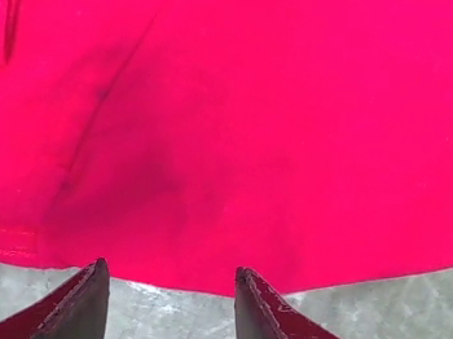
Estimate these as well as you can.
The sideways correction needed to align the end effector with the red cloth @ (197,91) is 0.7cm right.
Along the camera's viewing axis, the red cloth @ (197,91) is 18.6cm out.
